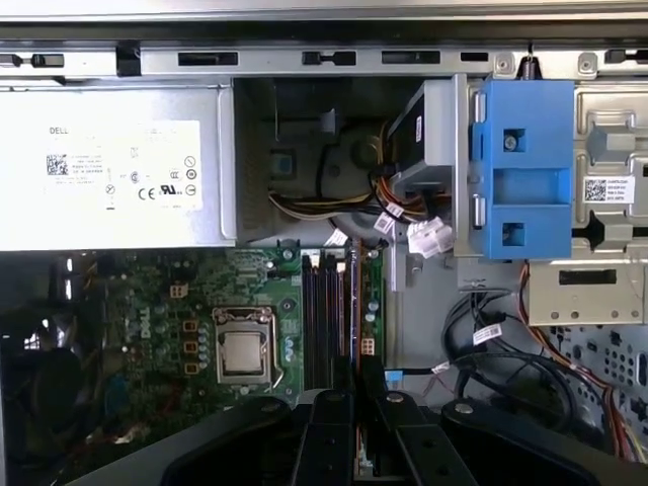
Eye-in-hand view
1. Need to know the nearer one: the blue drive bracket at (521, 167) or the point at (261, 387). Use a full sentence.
Of the blue drive bracket at (521, 167) and the point at (261, 387), the one in front from the camera's view is the blue drive bracket at (521, 167).
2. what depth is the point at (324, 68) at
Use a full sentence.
The point at (324, 68) has a depth from the camera of 0.182 meters.
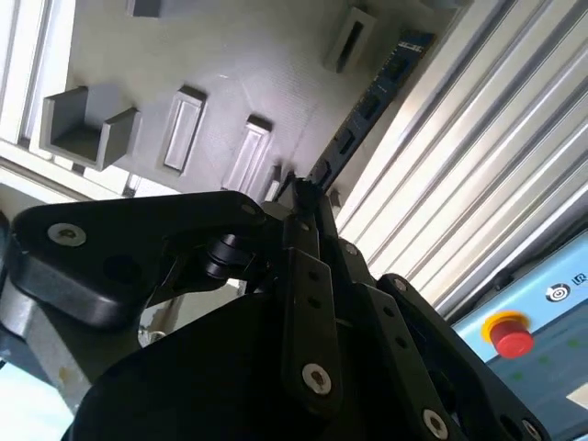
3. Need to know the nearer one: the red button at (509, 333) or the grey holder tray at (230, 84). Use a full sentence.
Of the red button at (509, 333) and the grey holder tray at (230, 84), the one in front from the camera's view is the grey holder tray.
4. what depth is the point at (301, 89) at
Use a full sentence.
The point at (301, 89) has a depth from the camera of 0.234 meters.
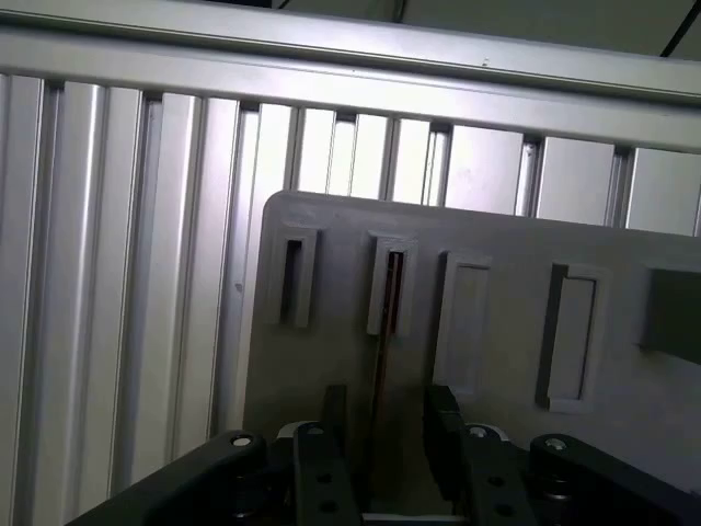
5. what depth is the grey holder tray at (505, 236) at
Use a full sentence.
The grey holder tray at (505, 236) has a depth from the camera of 0.172 meters.
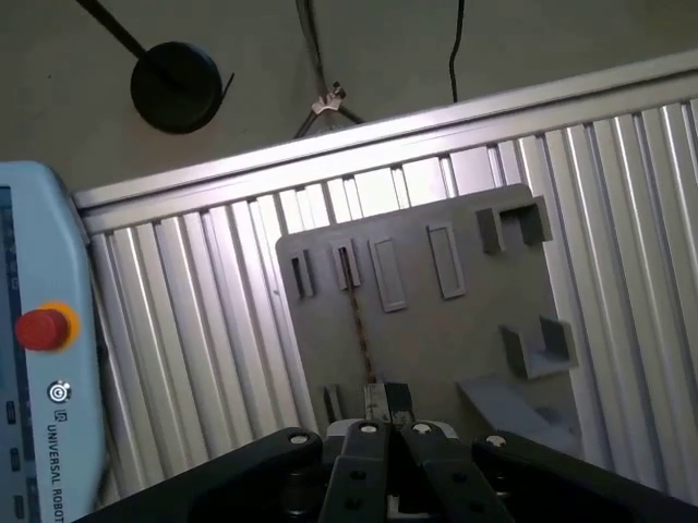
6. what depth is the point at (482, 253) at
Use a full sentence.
The point at (482, 253) has a depth from the camera of 0.339 meters.
